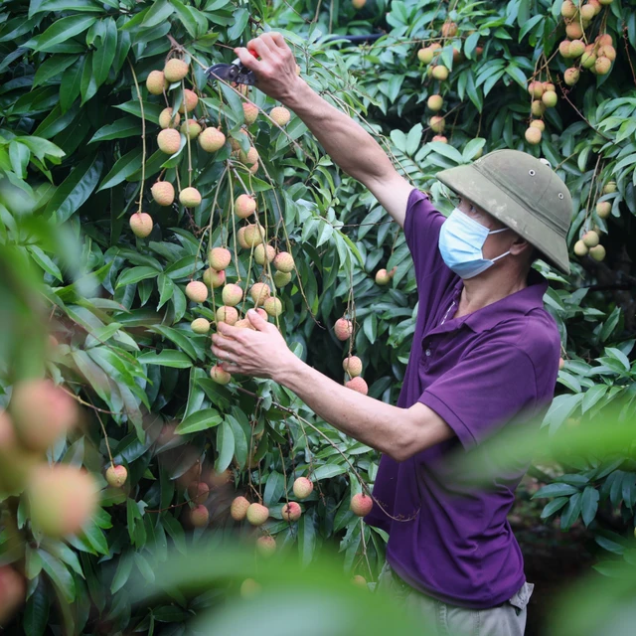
how big is the purple polo shirt lengthwise
around 0.7 metres

